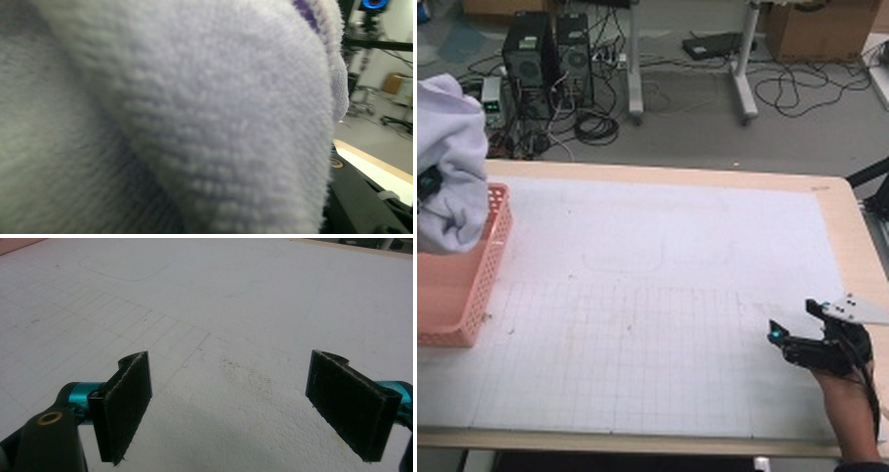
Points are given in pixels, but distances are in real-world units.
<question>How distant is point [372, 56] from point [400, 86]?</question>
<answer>Roughly 0.85 m.</answer>
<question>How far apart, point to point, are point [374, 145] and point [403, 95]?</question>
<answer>Roughly 2.34 m.</answer>
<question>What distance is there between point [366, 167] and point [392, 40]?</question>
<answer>Roughly 2.78 m.</answer>
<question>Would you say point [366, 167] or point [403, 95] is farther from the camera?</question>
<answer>Point [403, 95].</answer>
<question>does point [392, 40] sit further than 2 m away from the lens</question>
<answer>Yes.</answer>
